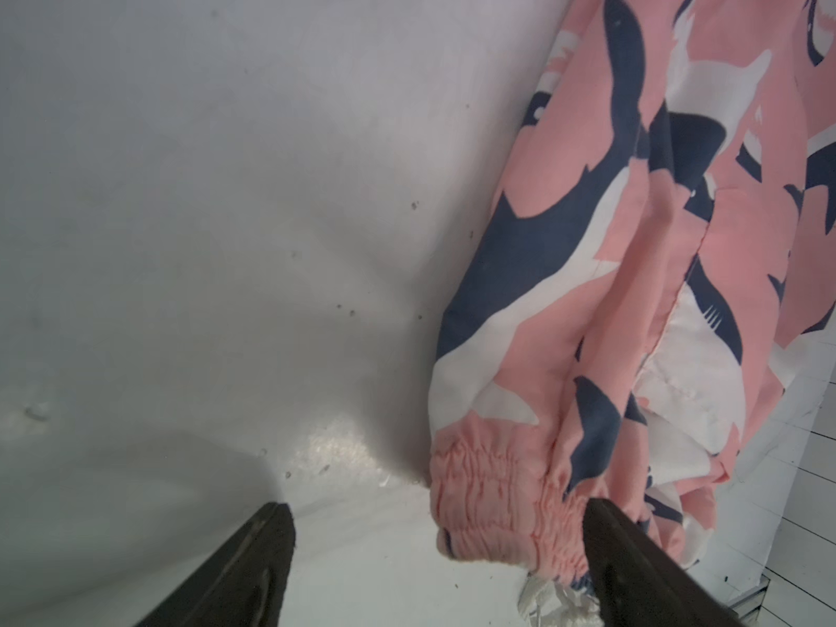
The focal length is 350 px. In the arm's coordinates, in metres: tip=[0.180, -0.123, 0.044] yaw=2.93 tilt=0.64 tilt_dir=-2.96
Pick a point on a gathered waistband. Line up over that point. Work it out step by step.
Gathered waistband: at (495, 487)
Spot straight below the gripper: (368, 453)
Error right in the picture ≈ 0.025 m
Error up in the picture ≈ -0.001 m
Picture right, in the arm's axes = (cos(yaw), sin(yaw)) = (cos(2.93), sin(2.93)) = (-0.978, 0.210)
Picture up, in the arm's axes = (-sin(yaw), cos(yaw)) = (-0.210, -0.978)
Move = error right * picture right + error up * picture up = 0.025 * (-0.978, 0.210) + (-0.001) * (-0.210, -0.978) = (-0.024, 0.006) m
New position = tip + move = (0.180, -0.123) + (-0.024, 0.006) = (0.156, -0.117) m
Distance to move = sqrt((-0.024)^2 + 0.006^2) = 0.025 m
Lined up already (within 0.02 m)? 0.025 >= 0.02, so no
